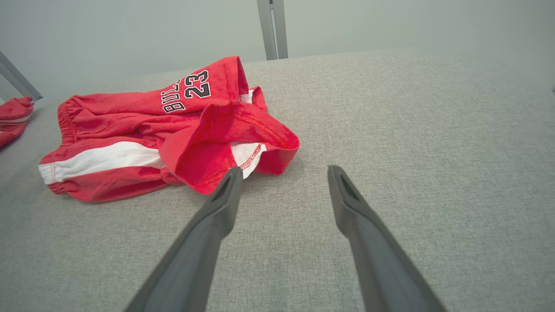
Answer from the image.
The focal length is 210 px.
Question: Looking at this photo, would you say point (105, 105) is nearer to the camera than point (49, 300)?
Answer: No

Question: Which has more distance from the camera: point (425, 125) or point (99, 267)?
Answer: point (425, 125)

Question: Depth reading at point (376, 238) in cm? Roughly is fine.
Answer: 7

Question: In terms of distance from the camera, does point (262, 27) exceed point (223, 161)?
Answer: Yes

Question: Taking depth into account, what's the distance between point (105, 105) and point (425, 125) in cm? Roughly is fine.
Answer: 42

